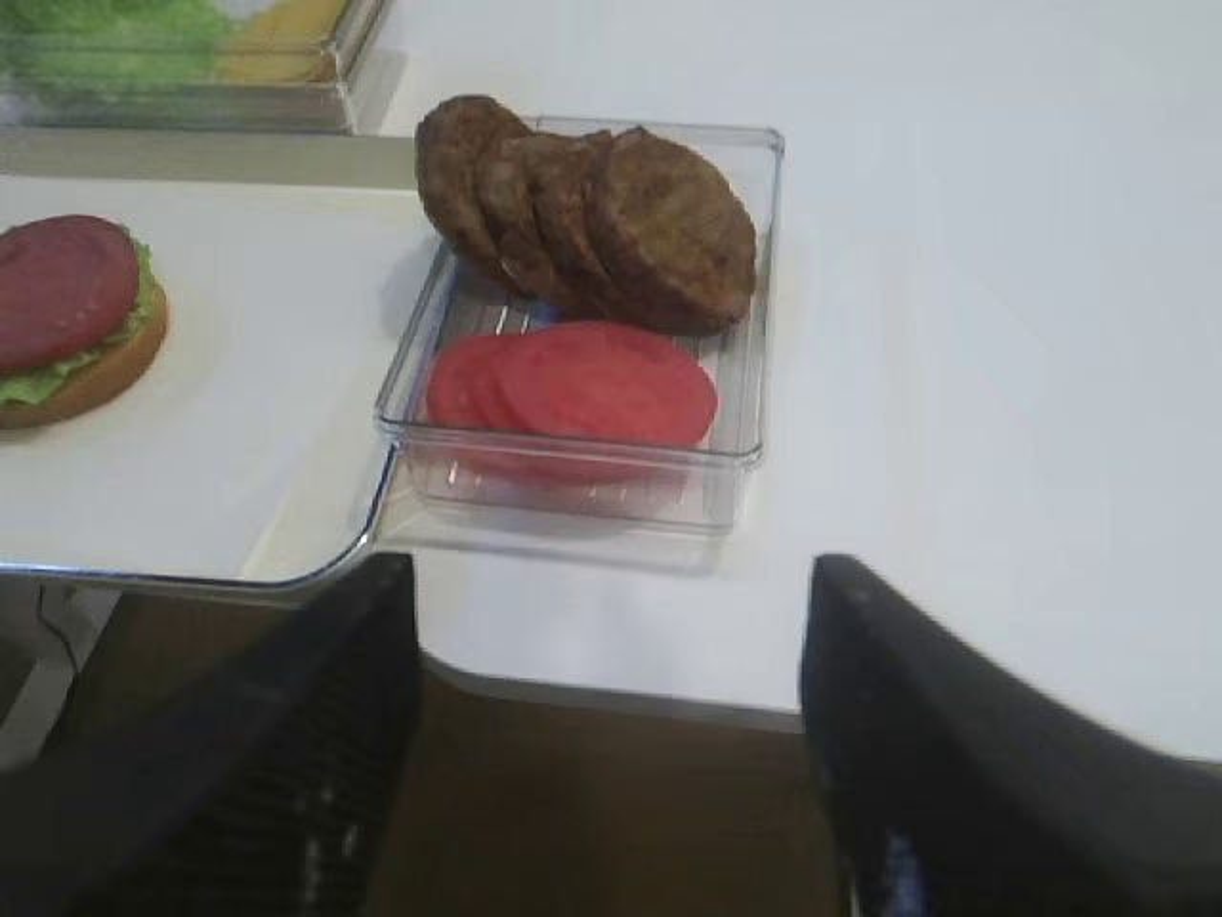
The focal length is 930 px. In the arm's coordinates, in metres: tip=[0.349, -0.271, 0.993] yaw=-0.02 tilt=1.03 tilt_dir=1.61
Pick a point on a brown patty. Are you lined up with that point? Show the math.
Brown patty: pixel (673, 234)
Spot straight below the gripper: (665, 899)
Gap right in the picture ~ 0.012 m
Gap up in the picture ~ 0.243 m
Picture right, in the arm's axes = (cos(yaw), sin(yaw)) = (cos(-0.02), sin(-0.02)) = (1.000, -0.020)
Picture up, in the arm's axes = (-sin(yaw), cos(yaw)) = (0.020, 1.000)
Move = gap right * picture right + gap up * picture up = 0.012 * (1.000, -0.020) + 0.243 * (0.020, 1.000) = (0.017, 0.243) m
New position = tip + move = (0.349, -0.271) + (0.017, 0.243) = (0.366, -0.028) m
Length of the move = sqrt(0.017**2 + 0.243**2) = 0.244 m
Lined up (within 0.02 m)? 0.244 >= 0.02, so no
